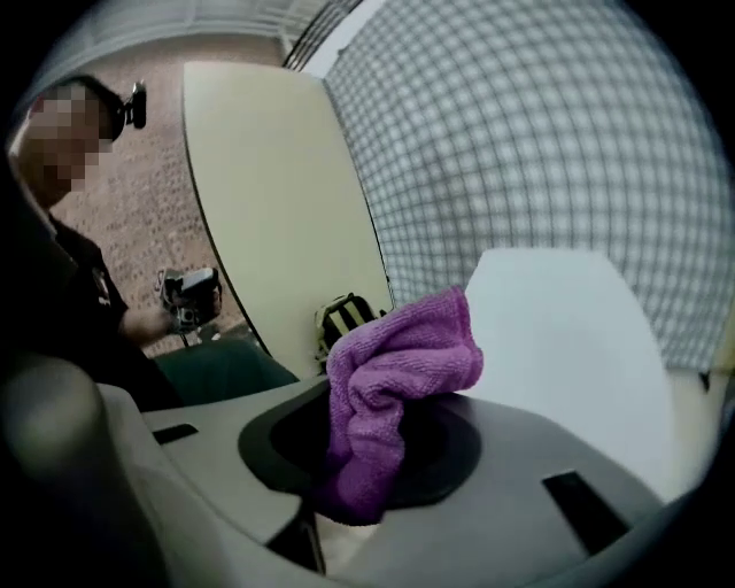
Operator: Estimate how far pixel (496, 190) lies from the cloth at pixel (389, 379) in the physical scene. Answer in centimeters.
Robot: 73.4 cm
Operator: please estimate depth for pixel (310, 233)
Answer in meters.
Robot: 0.814 m
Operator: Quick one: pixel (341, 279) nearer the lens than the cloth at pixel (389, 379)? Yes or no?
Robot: no
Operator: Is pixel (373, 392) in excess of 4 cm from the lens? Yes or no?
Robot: yes
